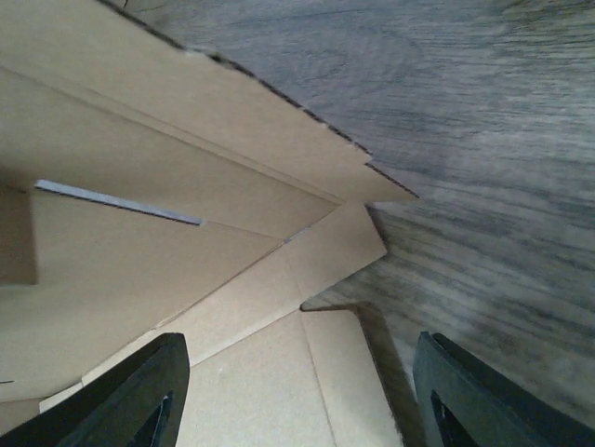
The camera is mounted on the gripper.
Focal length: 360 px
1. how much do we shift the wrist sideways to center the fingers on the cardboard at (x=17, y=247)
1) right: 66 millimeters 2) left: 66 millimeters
2
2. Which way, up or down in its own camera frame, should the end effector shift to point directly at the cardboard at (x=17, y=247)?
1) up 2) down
1
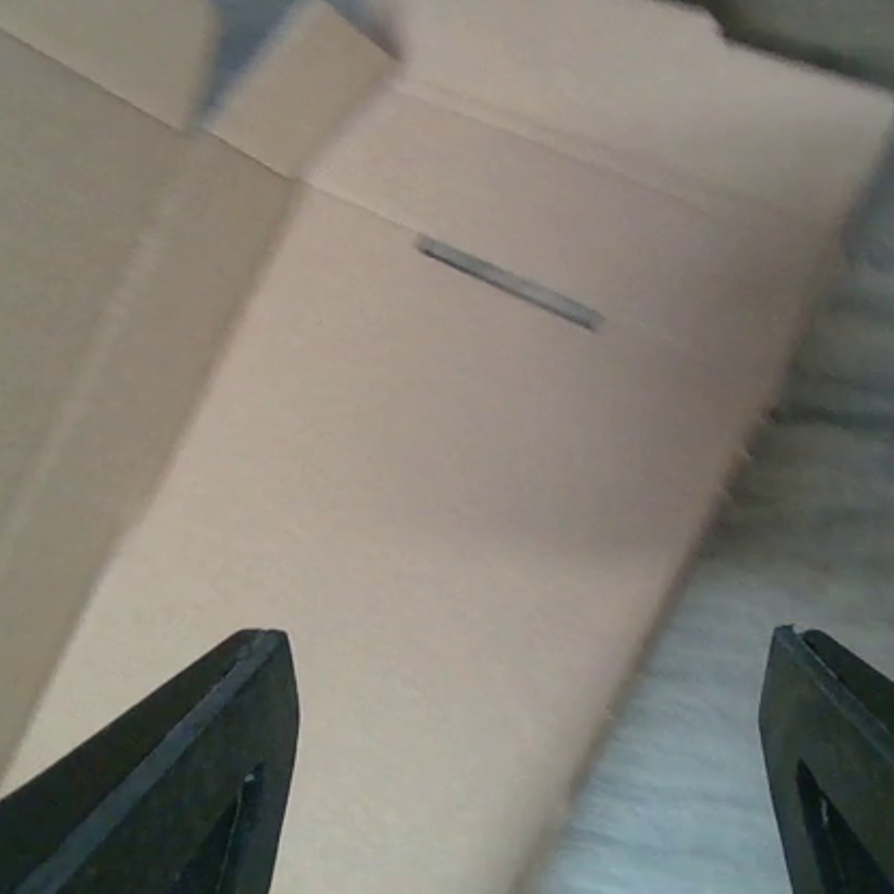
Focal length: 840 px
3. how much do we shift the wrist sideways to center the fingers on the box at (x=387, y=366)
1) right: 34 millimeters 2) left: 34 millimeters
2
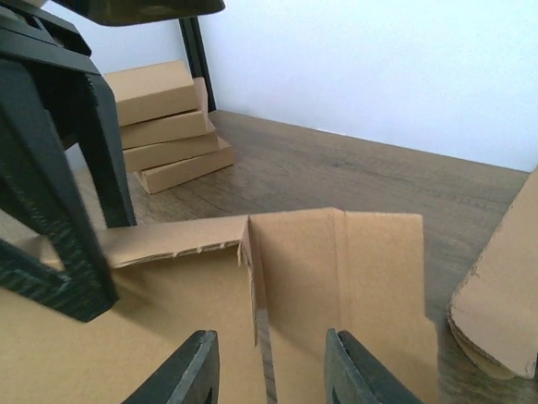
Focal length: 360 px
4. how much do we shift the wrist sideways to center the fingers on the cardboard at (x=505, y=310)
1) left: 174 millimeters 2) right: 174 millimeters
2
